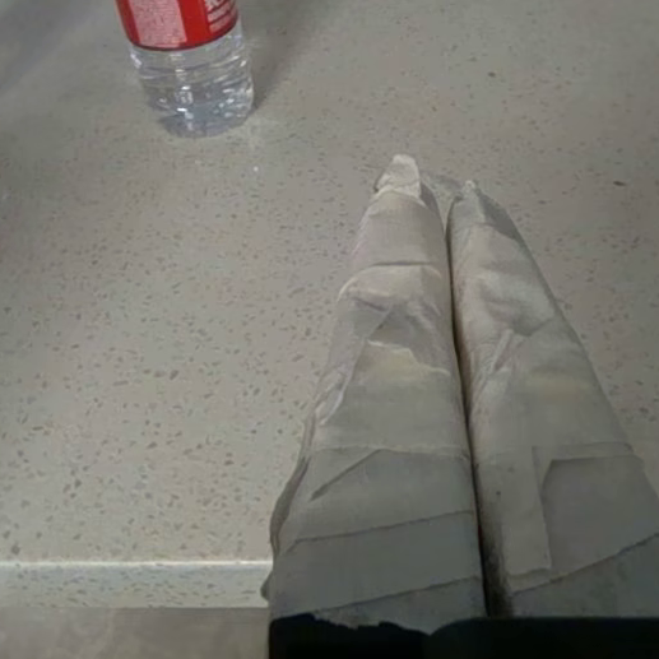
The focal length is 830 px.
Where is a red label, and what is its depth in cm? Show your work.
Pixel: (172, 19)
Edge pixels: (121, 21), (236, 6)
Apparent size = sqrt((236 - 121)**2 + (21 - 6)**2) = 116 px
Actual size ~ 6.0 cm
Depth = focal length * actual size / apparent size = 830 * 6.0 / 116 = 42.9 cm
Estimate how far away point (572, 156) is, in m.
0.446
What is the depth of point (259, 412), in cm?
34.0
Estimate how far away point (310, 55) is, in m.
0.532
